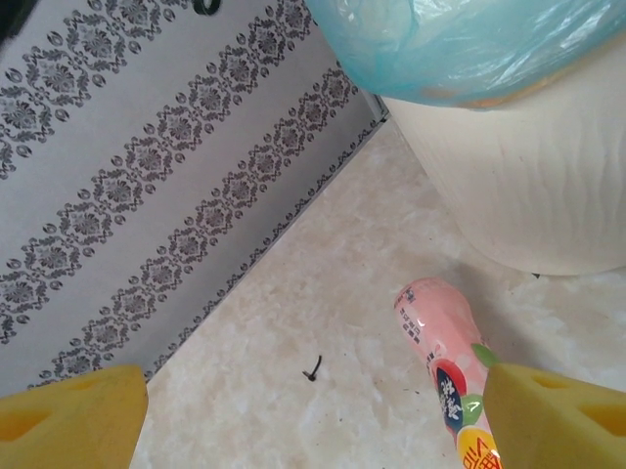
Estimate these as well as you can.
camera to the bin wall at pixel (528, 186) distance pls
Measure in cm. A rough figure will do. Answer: 26
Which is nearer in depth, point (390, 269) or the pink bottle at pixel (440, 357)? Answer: pink bottle at pixel (440, 357)
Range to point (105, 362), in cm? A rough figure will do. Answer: 59
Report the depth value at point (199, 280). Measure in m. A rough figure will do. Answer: 0.63
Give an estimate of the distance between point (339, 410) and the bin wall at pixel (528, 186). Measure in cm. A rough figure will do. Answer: 27
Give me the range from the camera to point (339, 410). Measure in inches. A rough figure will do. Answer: 15
